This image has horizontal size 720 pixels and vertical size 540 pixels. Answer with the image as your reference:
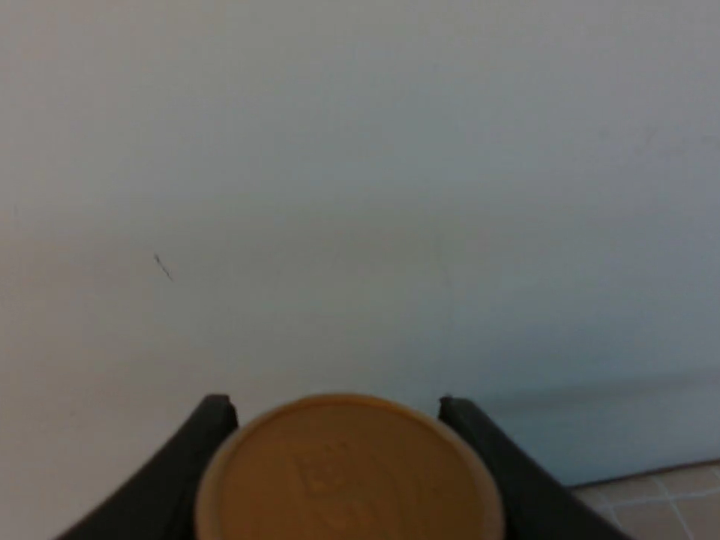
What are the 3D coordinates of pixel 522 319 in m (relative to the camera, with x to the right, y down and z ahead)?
(0.077, 0.024, 0.329)

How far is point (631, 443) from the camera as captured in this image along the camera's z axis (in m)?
0.46

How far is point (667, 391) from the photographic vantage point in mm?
423

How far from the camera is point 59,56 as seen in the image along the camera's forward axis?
183 millimetres

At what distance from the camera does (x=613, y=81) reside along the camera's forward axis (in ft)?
0.81

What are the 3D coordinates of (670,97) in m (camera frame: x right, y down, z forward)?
(0.116, -0.064, 0.261)

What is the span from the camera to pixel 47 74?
18.5 centimetres

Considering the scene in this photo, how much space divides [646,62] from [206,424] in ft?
0.70

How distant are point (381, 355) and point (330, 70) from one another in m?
0.15

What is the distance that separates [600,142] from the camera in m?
0.27

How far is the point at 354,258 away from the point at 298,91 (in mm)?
79

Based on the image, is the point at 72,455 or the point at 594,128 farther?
the point at 72,455

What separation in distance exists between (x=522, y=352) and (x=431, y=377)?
0.160ft

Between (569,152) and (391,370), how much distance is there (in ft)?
0.42

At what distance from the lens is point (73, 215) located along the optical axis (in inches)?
8.60

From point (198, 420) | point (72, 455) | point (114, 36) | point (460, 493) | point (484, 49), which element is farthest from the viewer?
point (72, 455)

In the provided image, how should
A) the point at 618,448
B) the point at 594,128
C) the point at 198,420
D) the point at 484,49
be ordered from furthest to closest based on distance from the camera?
the point at 618,448, the point at 594,128, the point at 484,49, the point at 198,420

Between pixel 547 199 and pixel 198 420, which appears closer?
pixel 198 420

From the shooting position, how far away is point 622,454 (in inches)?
18.54

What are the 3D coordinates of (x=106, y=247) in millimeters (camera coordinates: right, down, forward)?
(-88, -8, 231)

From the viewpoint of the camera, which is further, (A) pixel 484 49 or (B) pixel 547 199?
(B) pixel 547 199

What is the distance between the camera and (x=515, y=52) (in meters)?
0.23

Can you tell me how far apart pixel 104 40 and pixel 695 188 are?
9.66 inches
